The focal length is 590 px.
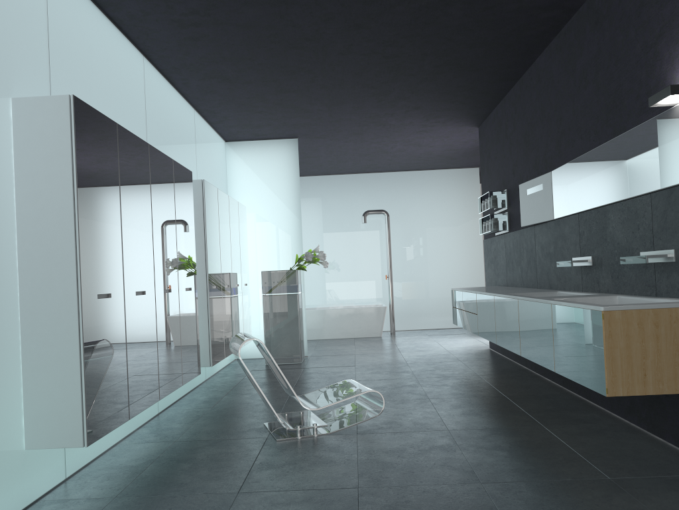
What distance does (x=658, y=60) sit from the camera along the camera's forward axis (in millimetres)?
4240

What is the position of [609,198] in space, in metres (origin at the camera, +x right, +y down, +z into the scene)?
(2.33, -0.59, 5.06)

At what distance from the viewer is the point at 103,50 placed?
519 cm

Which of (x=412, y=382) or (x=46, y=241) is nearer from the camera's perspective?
(x=46, y=241)

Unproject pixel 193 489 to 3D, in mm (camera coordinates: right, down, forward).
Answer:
(-960, 1451, 3860)

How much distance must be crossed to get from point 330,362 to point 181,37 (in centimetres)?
534

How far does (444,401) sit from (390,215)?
27.1 feet

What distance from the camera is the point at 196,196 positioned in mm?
6959

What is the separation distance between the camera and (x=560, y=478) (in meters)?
3.74

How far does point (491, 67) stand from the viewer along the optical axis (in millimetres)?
7115

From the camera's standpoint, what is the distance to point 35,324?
3689mm

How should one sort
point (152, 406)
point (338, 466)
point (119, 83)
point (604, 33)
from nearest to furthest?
point (338, 466) < point (604, 33) < point (119, 83) < point (152, 406)

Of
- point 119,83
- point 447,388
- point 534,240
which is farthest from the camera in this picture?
point 534,240

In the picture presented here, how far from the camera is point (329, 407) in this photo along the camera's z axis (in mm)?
6096

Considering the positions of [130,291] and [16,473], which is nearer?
[16,473]

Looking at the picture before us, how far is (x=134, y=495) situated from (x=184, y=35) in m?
4.25

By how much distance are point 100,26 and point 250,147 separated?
5.08m

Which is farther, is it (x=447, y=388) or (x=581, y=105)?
(x=447, y=388)

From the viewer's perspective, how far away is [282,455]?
14.8 feet

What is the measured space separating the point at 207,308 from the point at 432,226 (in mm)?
8060

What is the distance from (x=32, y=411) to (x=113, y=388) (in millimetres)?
547

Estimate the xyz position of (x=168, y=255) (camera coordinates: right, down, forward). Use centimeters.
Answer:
(-159, -11, 546)

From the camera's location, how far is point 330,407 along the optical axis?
6092mm
